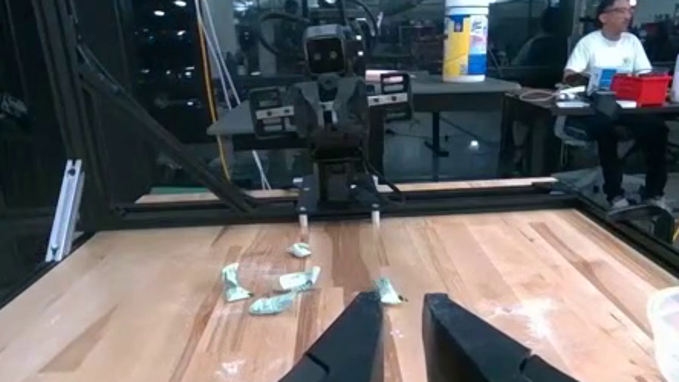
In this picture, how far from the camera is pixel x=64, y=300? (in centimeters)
About 54.1 cm from the camera.

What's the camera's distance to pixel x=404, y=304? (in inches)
I'd estimate 19.5 in.

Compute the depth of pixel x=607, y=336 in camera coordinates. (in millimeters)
About 417 mm.

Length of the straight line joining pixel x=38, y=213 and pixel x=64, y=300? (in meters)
0.297 m

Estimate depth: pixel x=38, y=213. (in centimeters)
It's 77.6 cm away.

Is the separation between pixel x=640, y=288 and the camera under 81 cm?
Yes

